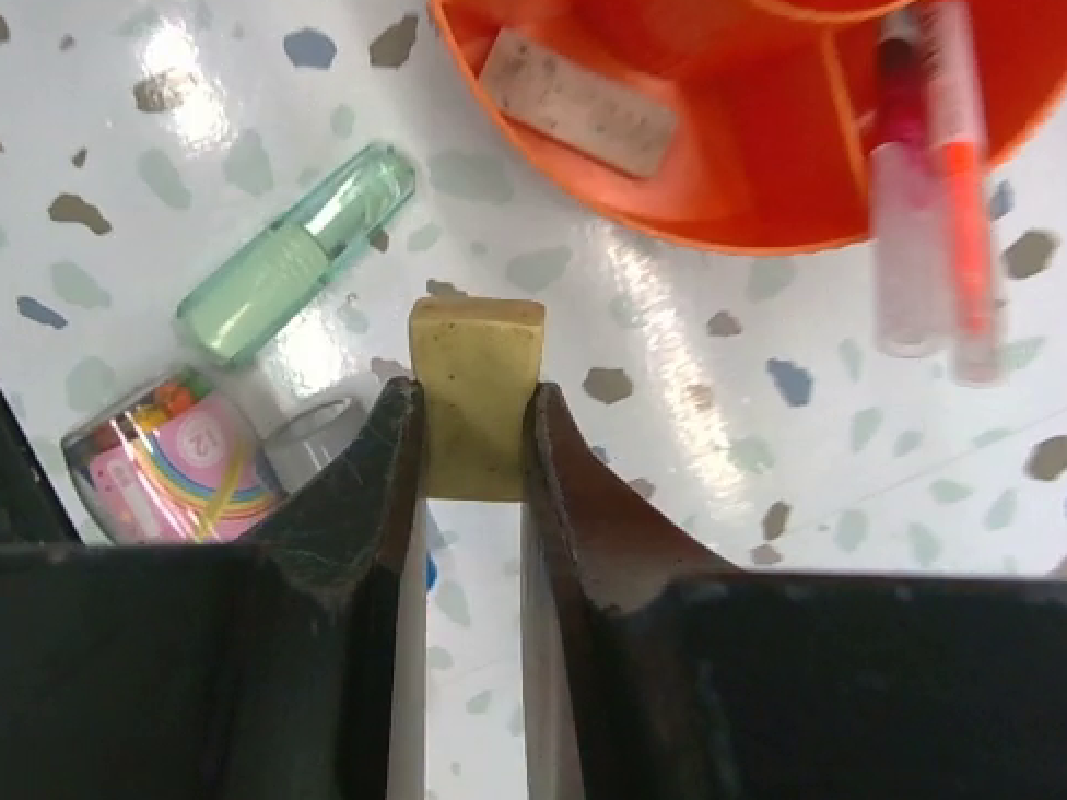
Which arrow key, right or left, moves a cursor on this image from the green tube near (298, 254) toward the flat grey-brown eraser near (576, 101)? Right.
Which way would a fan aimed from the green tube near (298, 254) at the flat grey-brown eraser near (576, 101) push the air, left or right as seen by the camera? Right.
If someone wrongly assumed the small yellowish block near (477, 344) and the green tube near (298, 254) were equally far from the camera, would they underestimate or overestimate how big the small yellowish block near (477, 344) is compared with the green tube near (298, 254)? Overestimate.
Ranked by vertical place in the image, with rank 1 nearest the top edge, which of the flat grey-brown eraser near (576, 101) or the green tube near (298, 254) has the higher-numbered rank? The green tube.
